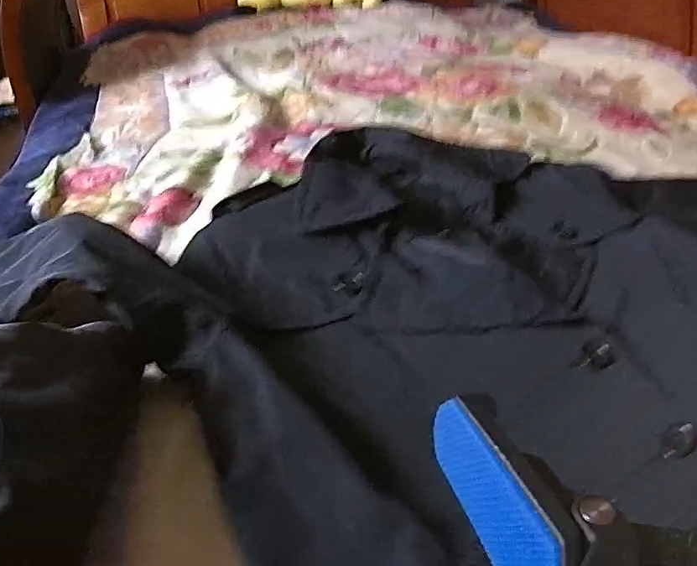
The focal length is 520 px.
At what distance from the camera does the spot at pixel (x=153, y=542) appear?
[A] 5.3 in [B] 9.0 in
B

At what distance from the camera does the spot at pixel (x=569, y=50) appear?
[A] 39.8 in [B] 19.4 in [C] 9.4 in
A

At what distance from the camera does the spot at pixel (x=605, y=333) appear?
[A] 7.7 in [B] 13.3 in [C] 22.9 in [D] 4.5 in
B

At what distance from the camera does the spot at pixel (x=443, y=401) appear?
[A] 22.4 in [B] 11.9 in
B

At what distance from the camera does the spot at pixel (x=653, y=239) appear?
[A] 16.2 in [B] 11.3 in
A

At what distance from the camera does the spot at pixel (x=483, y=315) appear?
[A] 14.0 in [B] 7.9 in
A

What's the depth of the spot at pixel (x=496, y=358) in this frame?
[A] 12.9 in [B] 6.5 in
A

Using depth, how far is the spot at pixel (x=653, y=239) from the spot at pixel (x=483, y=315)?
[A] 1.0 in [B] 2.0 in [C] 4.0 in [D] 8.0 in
D

